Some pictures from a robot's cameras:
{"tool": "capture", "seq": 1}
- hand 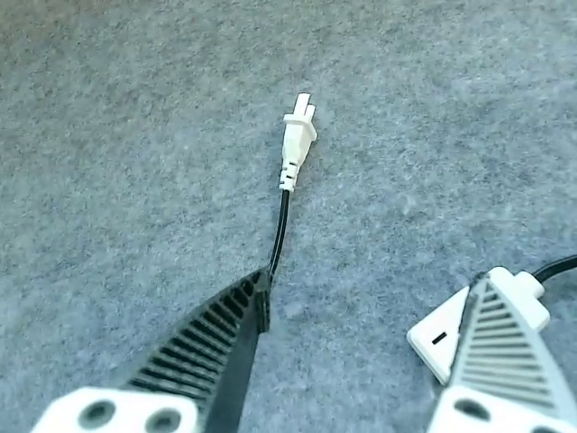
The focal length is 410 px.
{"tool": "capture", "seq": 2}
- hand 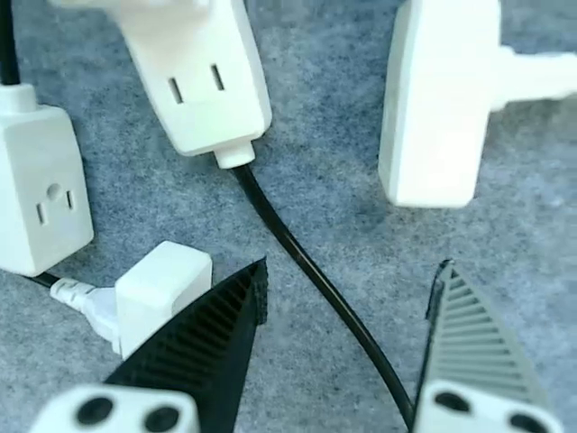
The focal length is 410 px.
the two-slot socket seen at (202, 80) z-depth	103mm
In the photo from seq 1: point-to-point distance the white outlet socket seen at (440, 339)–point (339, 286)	49mm
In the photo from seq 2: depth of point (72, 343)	175mm
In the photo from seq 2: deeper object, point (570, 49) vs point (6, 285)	Point (6, 285)
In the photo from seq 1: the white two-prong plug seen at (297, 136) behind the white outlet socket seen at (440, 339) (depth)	52mm
